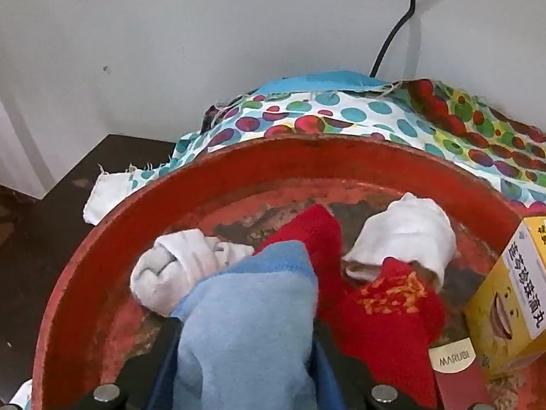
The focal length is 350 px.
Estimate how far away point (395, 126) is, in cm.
29.2
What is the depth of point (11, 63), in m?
0.630
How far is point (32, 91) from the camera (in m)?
0.672
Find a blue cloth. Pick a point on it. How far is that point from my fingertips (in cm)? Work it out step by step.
Where the fingertips would meet: pixel (243, 323), depth ≈ 13.1 cm
Blue cloth: pixel (243, 380), depth ≈ 9.2 cm
Ahead = object depth - fingertip depth = 9.2 - 13.1 = -3.9 cm
Right of the fingertips ≈ 0.0 cm
Down from the fingertips ≈ 0.7 cm
Total distance = √(ahead² + right² + down²) = √((-3.9)² + 0.0² + 0.7²) = 4.0 cm
